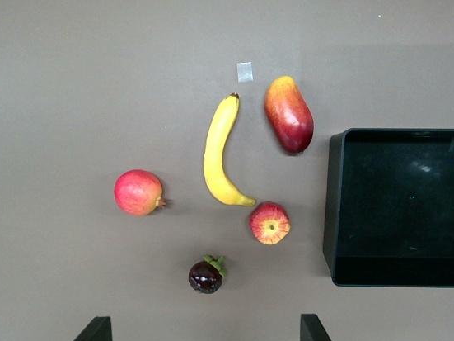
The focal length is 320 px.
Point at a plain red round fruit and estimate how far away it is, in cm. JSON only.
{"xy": [138, 191], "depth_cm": 51.2}
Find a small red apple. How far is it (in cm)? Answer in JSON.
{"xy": [269, 223], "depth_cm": 52.2}
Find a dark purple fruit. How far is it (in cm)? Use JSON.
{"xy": [205, 275], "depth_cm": 55.6}
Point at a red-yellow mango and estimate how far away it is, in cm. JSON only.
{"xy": [288, 113], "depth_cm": 48.8}
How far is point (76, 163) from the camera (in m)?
0.573
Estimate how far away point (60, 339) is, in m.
0.657
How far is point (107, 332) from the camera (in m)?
0.145
